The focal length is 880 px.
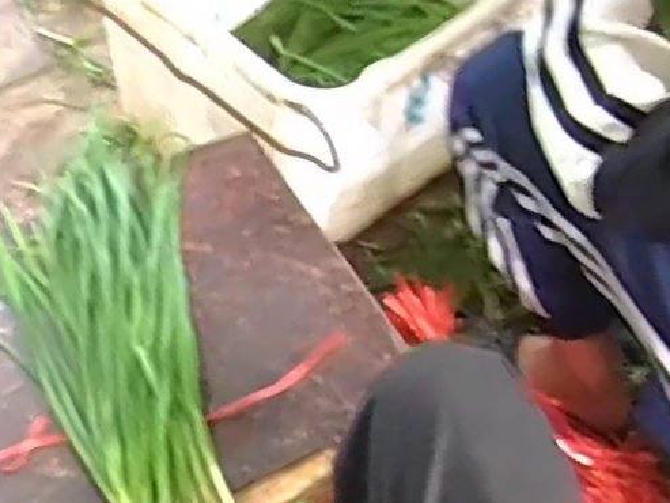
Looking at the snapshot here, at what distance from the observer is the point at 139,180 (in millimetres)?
915

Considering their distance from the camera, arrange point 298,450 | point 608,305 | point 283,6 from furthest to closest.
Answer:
1. point 283,6
2. point 608,305
3. point 298,450

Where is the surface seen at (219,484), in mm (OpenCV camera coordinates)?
(-95, 189, 720)

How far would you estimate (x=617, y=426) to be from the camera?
1.09 m

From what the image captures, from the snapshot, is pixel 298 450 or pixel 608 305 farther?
pixel 608 305

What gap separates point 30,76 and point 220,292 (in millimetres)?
697

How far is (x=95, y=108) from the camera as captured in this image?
1.34 meters

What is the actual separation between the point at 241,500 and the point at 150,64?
54.4 centimetres

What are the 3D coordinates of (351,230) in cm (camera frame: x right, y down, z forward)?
(1.9, -2.9, 119.9)

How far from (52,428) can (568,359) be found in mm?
613

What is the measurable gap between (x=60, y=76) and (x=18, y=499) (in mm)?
853

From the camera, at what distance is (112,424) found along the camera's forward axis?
728mm

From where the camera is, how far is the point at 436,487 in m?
0.58

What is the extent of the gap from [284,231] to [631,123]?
1.163 ft

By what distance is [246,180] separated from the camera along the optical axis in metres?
0.96

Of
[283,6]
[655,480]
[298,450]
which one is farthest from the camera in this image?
[283,6]

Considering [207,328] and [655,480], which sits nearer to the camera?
[207,328]

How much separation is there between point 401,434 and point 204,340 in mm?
303

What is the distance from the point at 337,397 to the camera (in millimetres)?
813

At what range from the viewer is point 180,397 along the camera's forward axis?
74.9cm

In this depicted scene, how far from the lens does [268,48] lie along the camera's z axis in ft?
4.43

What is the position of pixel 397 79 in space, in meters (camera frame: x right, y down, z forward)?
(0.065, -0.187, 0.970)
